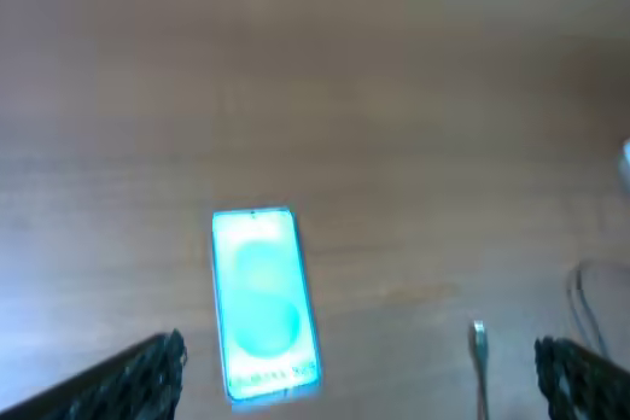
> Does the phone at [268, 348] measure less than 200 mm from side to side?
yep
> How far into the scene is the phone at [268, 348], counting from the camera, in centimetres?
Roughly 29.9 cm.
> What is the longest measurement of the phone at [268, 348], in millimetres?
Approximately 152 mm.
